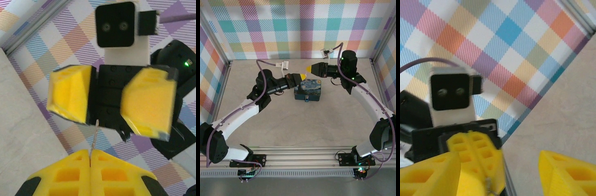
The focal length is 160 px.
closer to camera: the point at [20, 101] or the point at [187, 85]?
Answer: The point at [187, 85]
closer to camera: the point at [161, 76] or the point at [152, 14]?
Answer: The point at [161, 76]
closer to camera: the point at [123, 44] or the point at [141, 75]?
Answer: The point at [141, 75]
